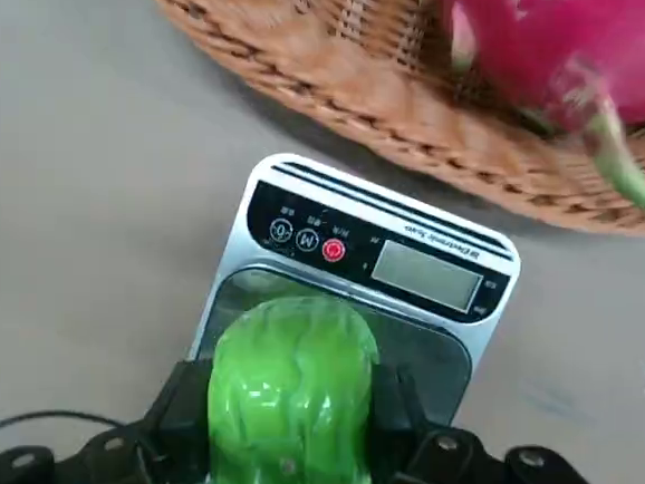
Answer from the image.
### depth check: the wicker basket at (334, 73) vs the spot at (290, 402), which is farther
The wicker basket

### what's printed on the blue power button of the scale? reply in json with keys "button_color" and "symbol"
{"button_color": "red, not blue", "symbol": "power icon"}

### How far back from the lens is the white electronic scale at (412, 351)? Report lengths in cm.
22.3 centimetres

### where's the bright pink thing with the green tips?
in the wicker basket

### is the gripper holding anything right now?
yes, it looks like it has a shiny bright green object between its black fingers.

